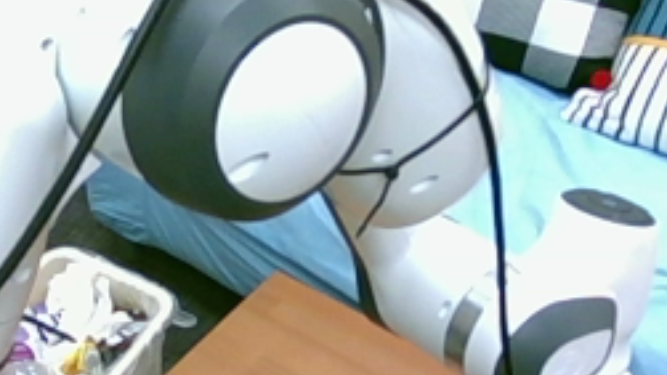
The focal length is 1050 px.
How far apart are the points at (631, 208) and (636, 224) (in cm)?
1.5
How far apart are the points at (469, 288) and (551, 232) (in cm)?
7.1
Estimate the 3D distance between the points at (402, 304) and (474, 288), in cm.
5.8
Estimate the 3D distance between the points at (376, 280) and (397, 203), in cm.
21.3
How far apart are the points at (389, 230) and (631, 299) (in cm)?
18.3
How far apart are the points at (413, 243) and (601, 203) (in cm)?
13.1
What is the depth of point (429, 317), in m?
0.740
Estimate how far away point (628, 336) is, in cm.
77.1
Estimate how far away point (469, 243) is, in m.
0.750
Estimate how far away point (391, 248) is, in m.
0.741
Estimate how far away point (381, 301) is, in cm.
77.1
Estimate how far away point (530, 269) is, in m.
0.711
